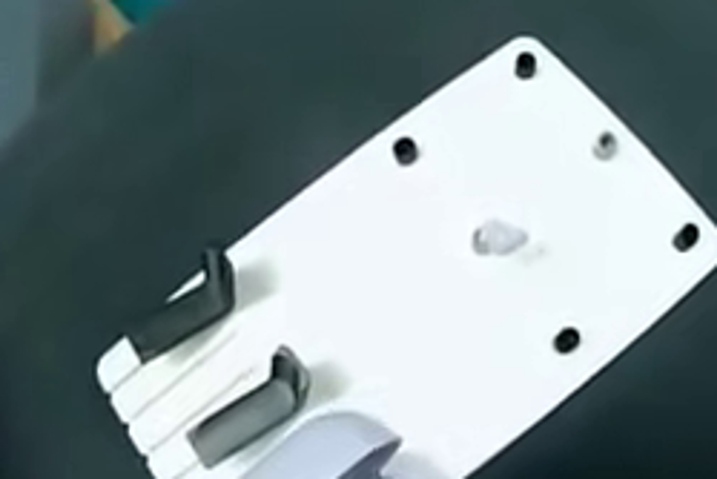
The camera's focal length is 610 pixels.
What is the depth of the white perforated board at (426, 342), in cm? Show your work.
Real size ≈ 15.8 cm
Edge pixels: (308, 190), (507, 446)
Size in the image = √((507 - 308)² + (446 - 190)²) = 324 px
Distance = focal length × real size / size in the image = 610 × 15.8 / 324 = 29.7 cm
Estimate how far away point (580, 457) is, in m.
0.268
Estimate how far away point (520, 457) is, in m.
0.272
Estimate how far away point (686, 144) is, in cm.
28.5
